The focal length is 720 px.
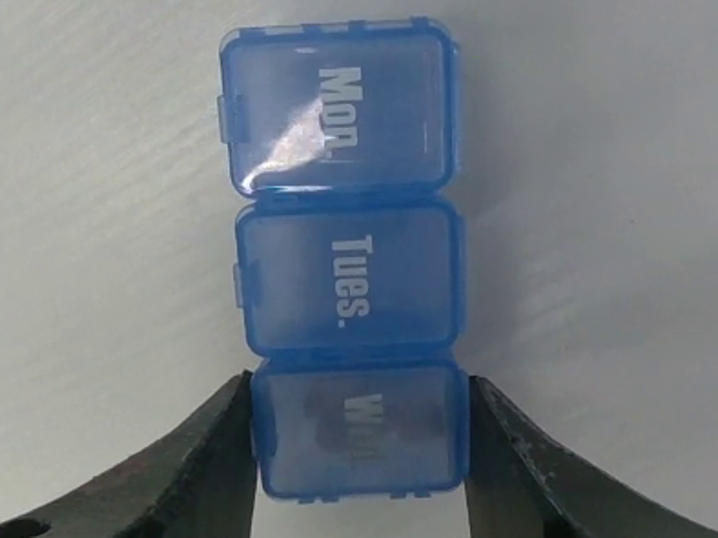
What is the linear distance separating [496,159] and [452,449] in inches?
2.29

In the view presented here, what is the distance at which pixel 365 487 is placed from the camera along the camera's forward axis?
0.435ft

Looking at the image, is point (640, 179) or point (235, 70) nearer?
point (235, 70)

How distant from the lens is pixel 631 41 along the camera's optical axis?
0.138 m

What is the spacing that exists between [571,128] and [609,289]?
0.035 m

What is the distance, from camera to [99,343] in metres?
0.159

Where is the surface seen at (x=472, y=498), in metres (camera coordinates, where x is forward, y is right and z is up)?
(0.131, 0.021, -0.043)

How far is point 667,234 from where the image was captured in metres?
0.147

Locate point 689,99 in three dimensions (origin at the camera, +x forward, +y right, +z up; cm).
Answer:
(14.0, 6.6, 3.4)

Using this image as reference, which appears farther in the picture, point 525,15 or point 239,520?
point 525,15

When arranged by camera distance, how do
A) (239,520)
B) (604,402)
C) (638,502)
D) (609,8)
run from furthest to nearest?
(604,402) → (609,8) → (239,520) → (638,502)

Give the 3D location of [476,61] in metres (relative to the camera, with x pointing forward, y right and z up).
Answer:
(0.140, 0.023, 0.041)

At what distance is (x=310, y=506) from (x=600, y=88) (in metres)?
0.112

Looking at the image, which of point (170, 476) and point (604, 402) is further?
point (604, 402)

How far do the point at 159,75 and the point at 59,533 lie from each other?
3.84 inches

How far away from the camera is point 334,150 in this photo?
122mm

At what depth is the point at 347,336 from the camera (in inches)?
5.02

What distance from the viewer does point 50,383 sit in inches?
6.37

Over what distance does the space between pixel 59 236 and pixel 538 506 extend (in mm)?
116

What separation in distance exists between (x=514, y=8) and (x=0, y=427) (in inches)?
5.70

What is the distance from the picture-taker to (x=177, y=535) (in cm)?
8.0

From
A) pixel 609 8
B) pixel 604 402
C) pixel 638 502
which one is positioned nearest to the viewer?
pixel 638 502

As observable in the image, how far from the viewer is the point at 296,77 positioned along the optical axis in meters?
0.120
